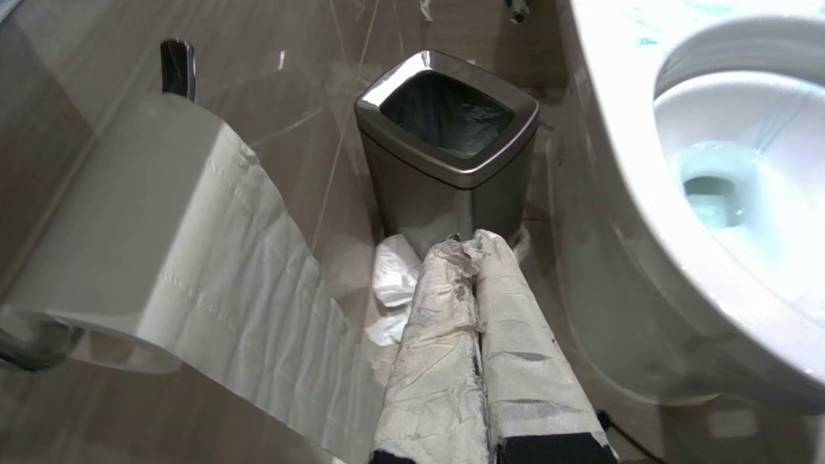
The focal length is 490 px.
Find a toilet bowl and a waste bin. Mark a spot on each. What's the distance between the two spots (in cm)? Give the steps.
Toilet bowl: at (724, 158), depth ≈ 62.3 cm
Waste bin: at (447, 118), depth ≈ 74.7 cm
Offset across the image ≈ 35.9 cm
Depth offset = 74.7 - 62.3 = 12.4 cm
Straight-line distance = sqrt(offset across the image^2 + depth offset^2) = sqrt(35.9^2 + 12.4^2) = 38.0 cm
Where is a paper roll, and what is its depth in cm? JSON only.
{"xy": [171, 267], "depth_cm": 17.3}
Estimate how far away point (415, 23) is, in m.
0.999
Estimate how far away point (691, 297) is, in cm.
37.1
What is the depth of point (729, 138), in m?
0.610
